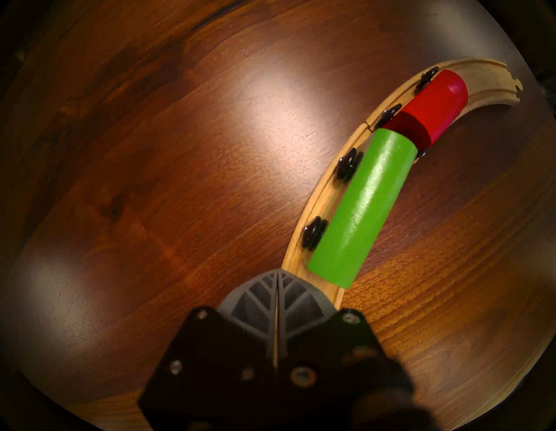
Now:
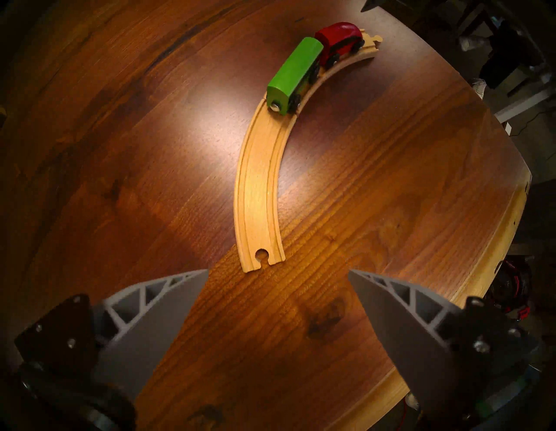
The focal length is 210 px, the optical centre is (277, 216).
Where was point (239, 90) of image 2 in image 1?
[329, 95]
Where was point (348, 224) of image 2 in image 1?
[423, 339]
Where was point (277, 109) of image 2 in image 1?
hidden
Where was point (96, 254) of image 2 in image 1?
[85, 283]
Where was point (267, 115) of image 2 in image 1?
hidden
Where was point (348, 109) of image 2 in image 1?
[476, 172]
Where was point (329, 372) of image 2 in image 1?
out of view
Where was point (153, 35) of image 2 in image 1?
out of view
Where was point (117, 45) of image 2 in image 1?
out of view
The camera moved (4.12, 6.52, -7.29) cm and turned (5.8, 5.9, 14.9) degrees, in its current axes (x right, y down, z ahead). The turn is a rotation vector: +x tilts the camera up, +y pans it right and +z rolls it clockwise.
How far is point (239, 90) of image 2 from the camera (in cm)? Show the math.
In image 1: (329, 95)
Lens distortion: too large to triangulate
Depth ≈ 21.4 cm
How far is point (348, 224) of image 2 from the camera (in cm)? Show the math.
In image 1: (423, 339)
Lens distortion: too large to triangulate
Depth ≈ 20.8 cm
